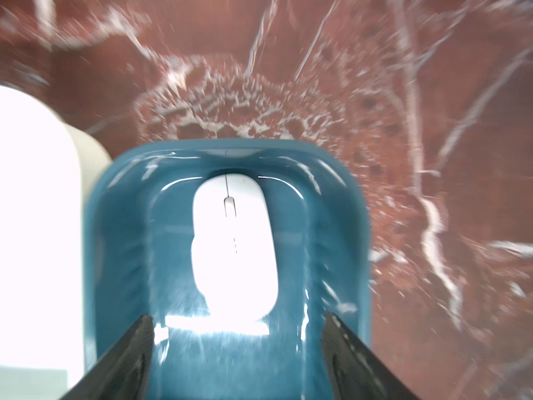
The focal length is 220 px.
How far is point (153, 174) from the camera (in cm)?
16.3
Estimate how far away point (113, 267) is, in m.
0.15
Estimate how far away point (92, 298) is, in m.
0.13
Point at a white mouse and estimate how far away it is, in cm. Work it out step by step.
Pixel: (232, 246)
Edges: (191, 253), (273, 243)
Size in pixels = √((273 − 191)² + (253 − 243)²) = 83 px
True size ≈ 6.2 cm
Depth = focal length × true size / size in pixels = 220 × 6.2 / 83 = 16.4 cm
